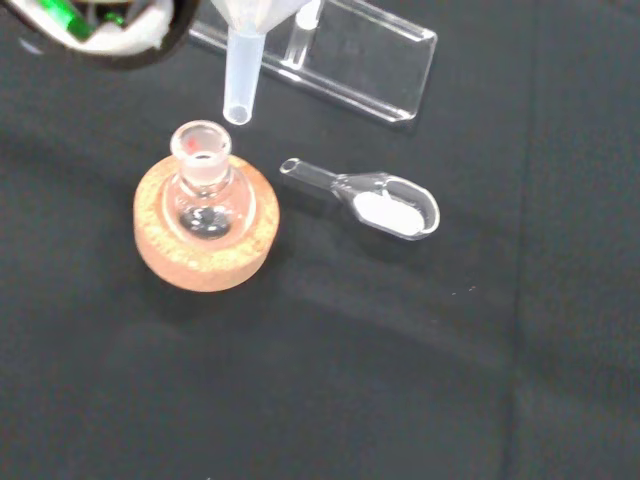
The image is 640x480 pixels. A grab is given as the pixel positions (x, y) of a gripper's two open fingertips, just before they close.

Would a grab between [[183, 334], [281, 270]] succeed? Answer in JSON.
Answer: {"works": false, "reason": "slips"}

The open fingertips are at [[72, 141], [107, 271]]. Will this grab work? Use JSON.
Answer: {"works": false, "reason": "misses"}

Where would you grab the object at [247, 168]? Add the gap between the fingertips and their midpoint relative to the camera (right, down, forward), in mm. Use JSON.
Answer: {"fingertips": [[130, 191], [251, 147]], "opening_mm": 68, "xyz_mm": [-65, -37, 308]}

